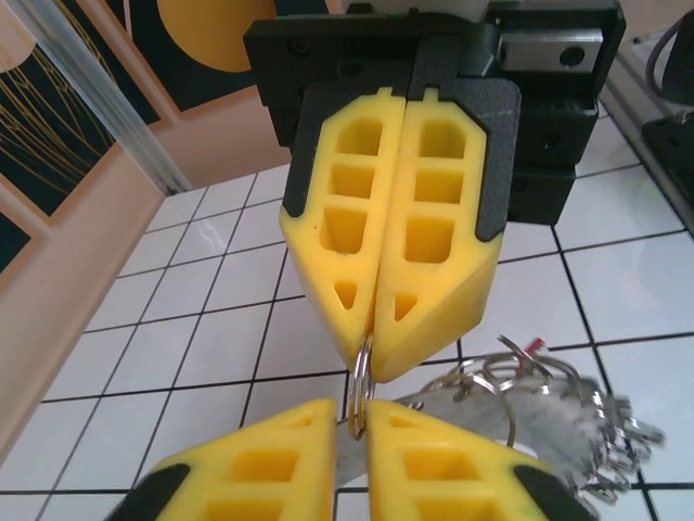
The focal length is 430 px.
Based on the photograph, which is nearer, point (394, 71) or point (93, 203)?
point (394, 71)

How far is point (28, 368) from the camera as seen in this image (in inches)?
21.52

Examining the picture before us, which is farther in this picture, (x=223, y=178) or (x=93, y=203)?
(x=223, y=178)

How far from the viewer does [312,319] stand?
44.7 centimetres

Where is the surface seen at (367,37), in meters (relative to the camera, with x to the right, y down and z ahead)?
(0.006, -0.061, 0.115)

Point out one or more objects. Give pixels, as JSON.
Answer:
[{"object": "keyring", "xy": [363, 375]}]

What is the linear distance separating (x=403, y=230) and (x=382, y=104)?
0.033m

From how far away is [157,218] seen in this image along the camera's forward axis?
73.9cm

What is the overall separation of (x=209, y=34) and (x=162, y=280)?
38.1cm

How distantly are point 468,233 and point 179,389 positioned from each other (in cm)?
43.1

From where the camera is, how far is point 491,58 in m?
0.105

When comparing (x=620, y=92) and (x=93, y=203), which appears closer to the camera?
(x=620, y=92)

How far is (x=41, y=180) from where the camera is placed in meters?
0.612

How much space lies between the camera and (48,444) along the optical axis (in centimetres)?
46.1

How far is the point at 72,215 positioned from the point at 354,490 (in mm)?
589

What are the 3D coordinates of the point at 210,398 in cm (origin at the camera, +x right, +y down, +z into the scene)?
(-13.3, 13.4, 42.3)

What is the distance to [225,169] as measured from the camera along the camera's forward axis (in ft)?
2.693

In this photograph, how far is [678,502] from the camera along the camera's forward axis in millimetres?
246
